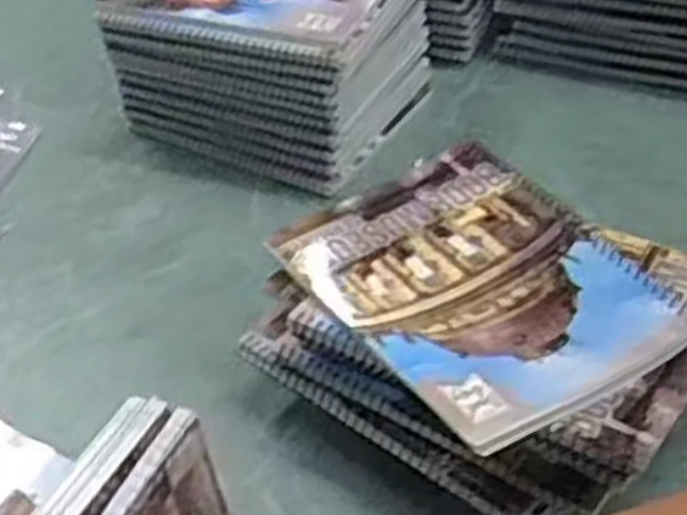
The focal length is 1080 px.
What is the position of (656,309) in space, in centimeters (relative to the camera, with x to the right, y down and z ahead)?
(16.3, 2.7, 56.1)

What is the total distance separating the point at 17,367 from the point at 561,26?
0.505m

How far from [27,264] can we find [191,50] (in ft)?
0.631

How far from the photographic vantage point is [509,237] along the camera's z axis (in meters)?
0.609

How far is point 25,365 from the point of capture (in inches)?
27.23

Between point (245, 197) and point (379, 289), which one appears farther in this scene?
point (245, 197)

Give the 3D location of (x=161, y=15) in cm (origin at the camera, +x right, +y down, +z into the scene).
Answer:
(-13.2, -17.6, 77.8)

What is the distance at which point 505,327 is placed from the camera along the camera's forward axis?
1.817ft

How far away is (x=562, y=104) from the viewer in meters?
0.875

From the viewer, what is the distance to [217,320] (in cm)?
70.0

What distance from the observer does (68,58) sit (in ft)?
3.298

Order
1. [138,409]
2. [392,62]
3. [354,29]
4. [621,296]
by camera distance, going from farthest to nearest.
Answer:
1. [392,62]
2. [354,29]
3. [621,296]
4. [138,409]

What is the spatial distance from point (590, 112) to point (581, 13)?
0.278ft

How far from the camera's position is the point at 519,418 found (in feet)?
1.638

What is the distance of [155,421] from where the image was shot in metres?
0.408

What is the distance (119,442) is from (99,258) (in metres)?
0.370

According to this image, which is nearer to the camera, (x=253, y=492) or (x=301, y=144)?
(x=253, y=492)

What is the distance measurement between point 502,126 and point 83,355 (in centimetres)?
36.2

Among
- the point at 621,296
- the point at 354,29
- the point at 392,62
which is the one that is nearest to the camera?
the point at 621,296

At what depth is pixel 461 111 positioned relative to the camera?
0.878m

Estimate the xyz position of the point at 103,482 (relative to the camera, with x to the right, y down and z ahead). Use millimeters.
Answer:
(-86, 80, 393)

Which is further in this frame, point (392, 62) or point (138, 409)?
point (392, 62)

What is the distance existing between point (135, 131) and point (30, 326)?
0.206 metres
